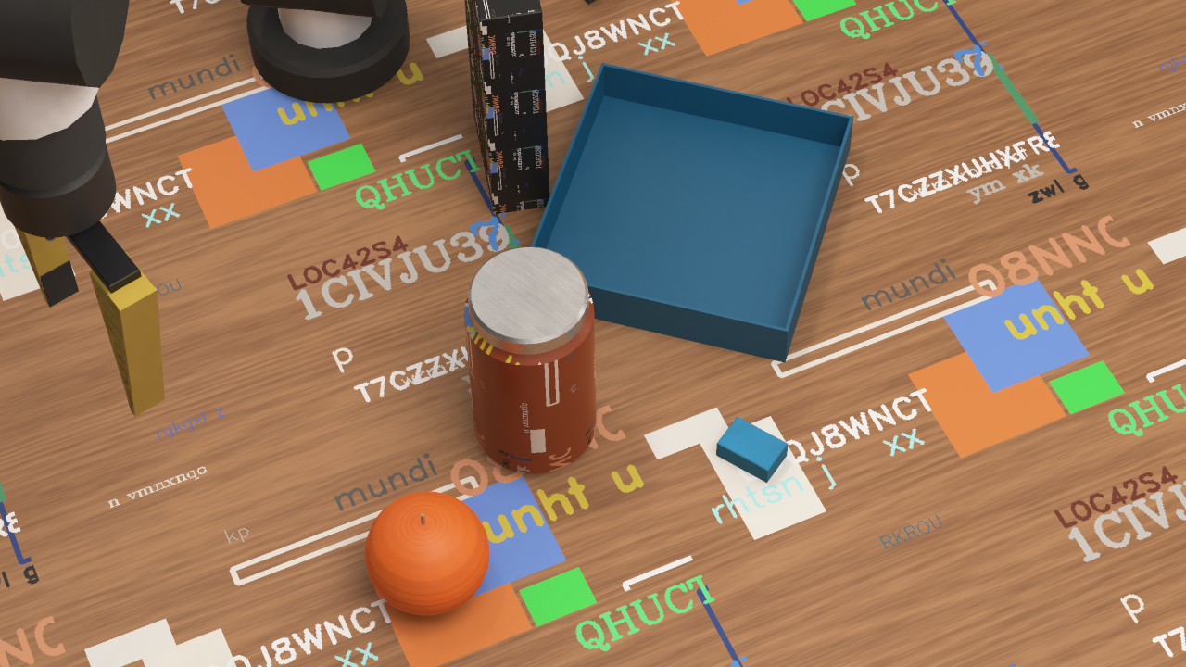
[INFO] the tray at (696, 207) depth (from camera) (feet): 5.7
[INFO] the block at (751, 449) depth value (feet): 5.3
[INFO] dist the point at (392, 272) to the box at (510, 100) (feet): 0.5
